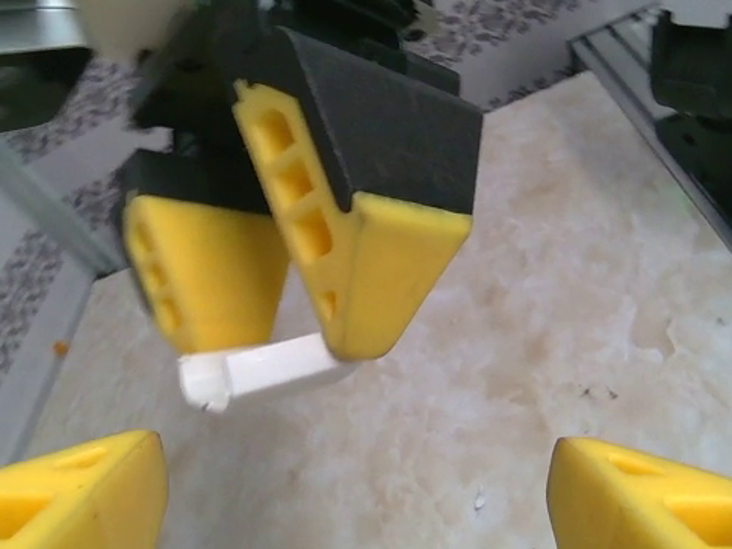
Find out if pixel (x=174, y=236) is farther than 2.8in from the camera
yes
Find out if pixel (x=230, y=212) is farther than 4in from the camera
yes
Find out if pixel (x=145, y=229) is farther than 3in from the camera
yes
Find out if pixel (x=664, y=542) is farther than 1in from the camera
yes
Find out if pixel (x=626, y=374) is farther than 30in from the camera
no
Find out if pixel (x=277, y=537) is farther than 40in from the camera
no
